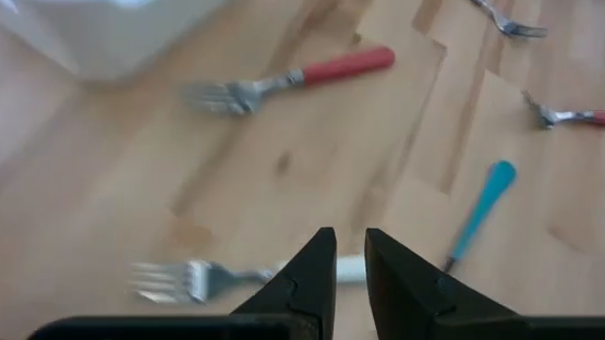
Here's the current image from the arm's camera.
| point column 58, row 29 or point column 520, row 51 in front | point column 58, row 29 |
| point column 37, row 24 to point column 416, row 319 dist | 0.236m |
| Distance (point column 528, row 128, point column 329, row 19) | 0.211m |
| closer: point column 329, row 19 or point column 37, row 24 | point column 37, row 24 |
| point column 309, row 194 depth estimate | 0.248m |
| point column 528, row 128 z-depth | 0.320m |
